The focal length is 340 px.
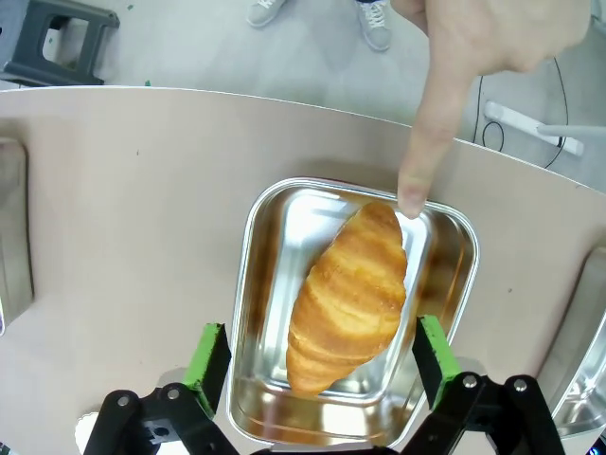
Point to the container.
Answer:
[260,284]

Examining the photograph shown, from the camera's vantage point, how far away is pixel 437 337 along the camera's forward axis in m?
0.127

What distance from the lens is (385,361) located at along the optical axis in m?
0.253

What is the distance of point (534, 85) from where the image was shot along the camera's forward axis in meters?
0.973

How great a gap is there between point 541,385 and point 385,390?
154 mm

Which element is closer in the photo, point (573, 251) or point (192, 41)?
point (573, 251)

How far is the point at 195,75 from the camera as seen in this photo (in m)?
1.061

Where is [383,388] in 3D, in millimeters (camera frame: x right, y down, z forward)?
(65, 125, 254)

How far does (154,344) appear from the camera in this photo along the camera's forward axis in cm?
26.2

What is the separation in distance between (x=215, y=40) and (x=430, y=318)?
1191 millimetres

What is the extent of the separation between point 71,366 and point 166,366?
124mm

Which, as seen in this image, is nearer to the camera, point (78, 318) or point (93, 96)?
point (93, 96)

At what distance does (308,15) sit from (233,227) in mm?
1053

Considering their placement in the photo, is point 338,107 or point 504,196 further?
point 338,107

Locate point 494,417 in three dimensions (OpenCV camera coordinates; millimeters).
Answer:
(65, 62, 92)

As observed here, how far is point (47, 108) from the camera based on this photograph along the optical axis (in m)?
0.215

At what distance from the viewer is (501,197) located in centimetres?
21.7

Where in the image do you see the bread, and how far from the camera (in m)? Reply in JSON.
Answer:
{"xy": [348, 296], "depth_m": 0.172}

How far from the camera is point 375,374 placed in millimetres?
257
